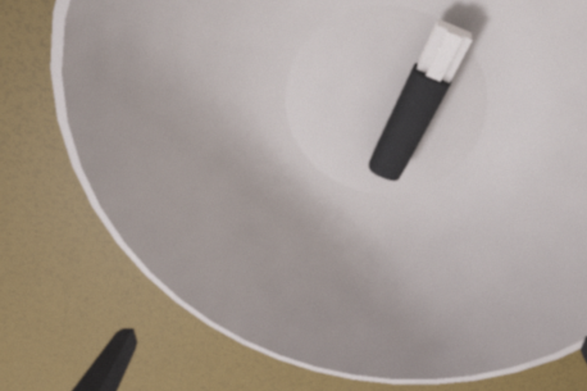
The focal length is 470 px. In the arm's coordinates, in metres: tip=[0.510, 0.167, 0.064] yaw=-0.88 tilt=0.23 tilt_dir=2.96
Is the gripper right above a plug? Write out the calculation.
Plug: pixel (419, 100)
Where the gripper would land: (398, 108)
Error right in the image ~ 0.007 m
Error up in the image ~ 0.004 m
Image right, in the arm's axes = (cos(yaw), sin(yaw)) = (cos(-0.88), sin(-0.88)) = (0.637, -0.771)
Image up, in the arm's axes = (-sin(yaw), cos(yaw)) = (0.771, 0.637)
Move = error right * image right + error up * image up = 0.007 * (0.637, -0.771) + 0.004 * (0.771, 0.637) = (0.008, -0.003) m
Goal = tip + move = (0.510, 0.167) + (0.008, -0.003) = (0.518, 0.164) m
Length of the move = sqrt(0.008**2 + (-0.003)**2) = 0.009 m
Lined up (within 0.02 m)? 0.009 < 0.02, so yes
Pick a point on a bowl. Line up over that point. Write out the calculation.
Bowl: pixel (289, 131)
Where the gripper would land: (398, 108)
Error right in the image ~ -0.042 m
Error up in the image ~ -0.020 m
Image right, in the arm's axes = (cos(yaw), sin(yaw)) = (cos(-0.88), sin(-0.88)) = (0.637, -0.771)
Image up, in the arm's axes = (-sin(yaw), cos(yaw)) = (0.771, 0.637)
Move = error right * image right + error up * image up = -0.042 * (0.637, -0.771) + (-0.020) * (0.771, 0.637) = (-0.042, 0.020) m
Goal = tip + move = (0.510, 0.167) + (-0.042, 0.020) = (0.468, 0.187) m
Length of the move = sqrt((-0.042)**2 + 0.020**2) = 0.047 m
Lined up before moving (within 0.02 m)? 0.047 >= 0.02, so no
